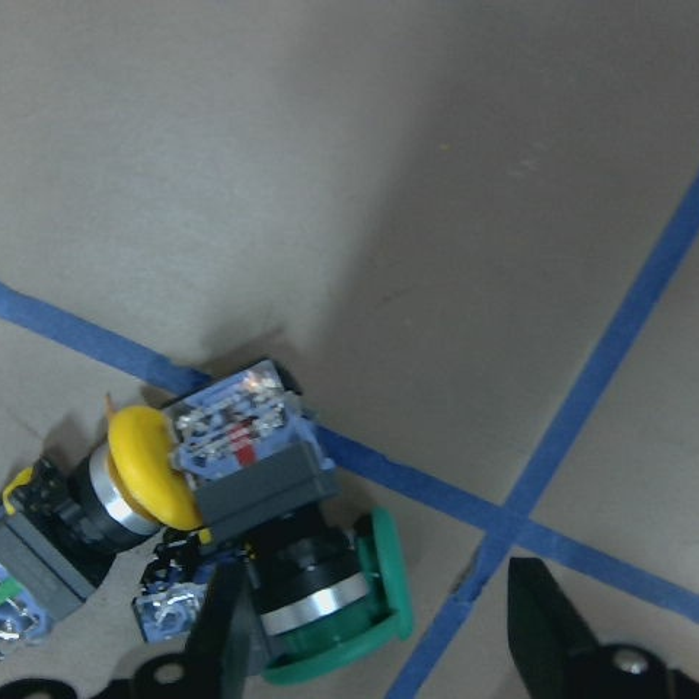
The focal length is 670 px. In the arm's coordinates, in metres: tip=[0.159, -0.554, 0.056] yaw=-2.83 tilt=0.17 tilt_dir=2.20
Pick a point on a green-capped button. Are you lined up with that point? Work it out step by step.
Green-capped button: at (326, 603)
Where the gripper would land: (362, 534)
Gap right in the picture ~ -0.011 m
Gap up in the picture ~ -0.008 m
Picture right, in the arm's axes = (cos(yaw), sin(yaw)) = (cos(-2.83), sin(-2.83)) = (-0.952, -0.307)
Picture up, in the arm's axes = (-sin(yaw), cos(yaw)) = (0.307, -0.952)
Move = gap right * picture right + gap up * picture up = -0.011 * (-0.952, -0.307) + (-0.008) * (0.307, -0.952) = (0.008, 0.011) m
Target = tip + move = (0.159, -0.554) + (0.008, 0.011) = (0.167, -0.543) m
Length of the move = sqrt(0.008**2 + 0.011**2) = 0.014 m
Lined up (within 0.02 m)? 0.014 < 0.02, so yes
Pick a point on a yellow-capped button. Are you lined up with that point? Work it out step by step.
Yellow-capped button: at (146, 466)
Where the gripper would land: (362, 534)
Gap right in the picture ~ -0.057 m
Gap up in the picture ~ 0.023 m
Picture right, in the arm's axes = (cos(yaw), sin(yaw)) = (cos(-2.83), sin(-2.83)) = (-0.952, -0.307)
Picture up, in the arm's axes = (-sin(yaw), cos(yaw)) = (0.307, -0.952)
Move = gap right * picture right + gap up * picture up = -0.057 * (-0.952, -0.307) + 0.023 * (0.307, -0.952) = (0.061, -0.004) m
Target = tip + move = (0.159, -0.554) + (0.061, -0.004) = (0.220, -0.558) m
Length of the move = sqrt(0.061**2 + (-0.004)**2) = 0.061 m
Lined up (within 0.02 m)? 0.061 >= 0.02, so no
